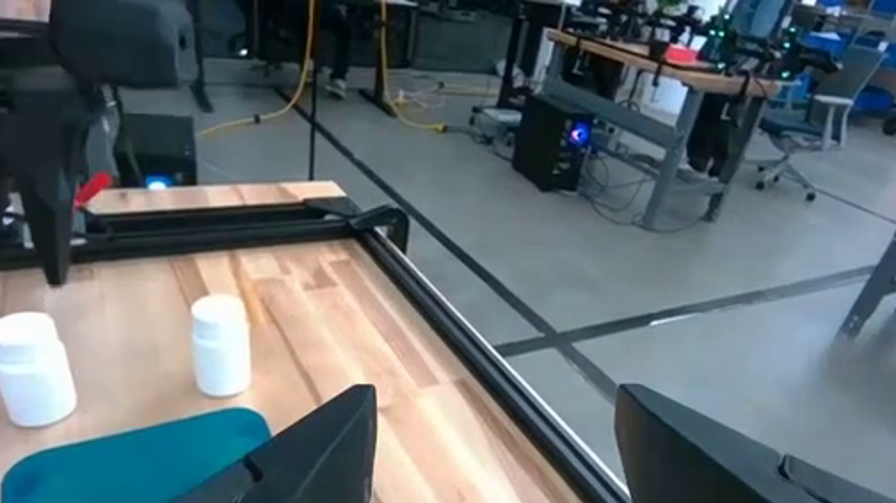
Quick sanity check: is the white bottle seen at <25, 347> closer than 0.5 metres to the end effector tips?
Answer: Yep
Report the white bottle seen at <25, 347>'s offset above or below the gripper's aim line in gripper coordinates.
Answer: Down: 0.088 metres
